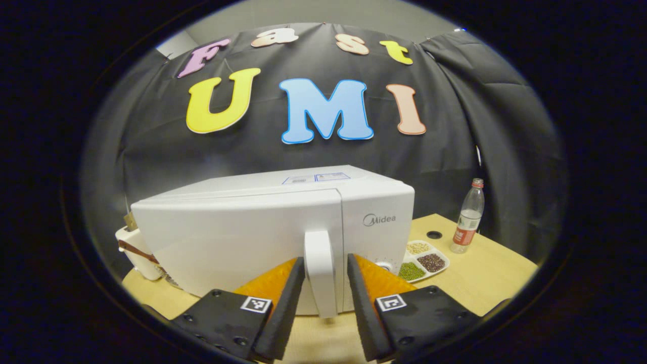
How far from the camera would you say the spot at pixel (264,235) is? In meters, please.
The depth is 0.139 meters.
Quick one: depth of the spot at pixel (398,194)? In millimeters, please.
Approximately 144 millimeters.
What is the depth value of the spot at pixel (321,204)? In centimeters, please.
The camera is 14.0 centimeters from the spot at pixel (321,204).
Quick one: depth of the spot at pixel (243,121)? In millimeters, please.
It's roughly 503 millimeters from the lens.
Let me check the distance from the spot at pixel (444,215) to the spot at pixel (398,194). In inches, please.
My estimate is 29.7 inches.
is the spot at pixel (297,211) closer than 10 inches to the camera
yes
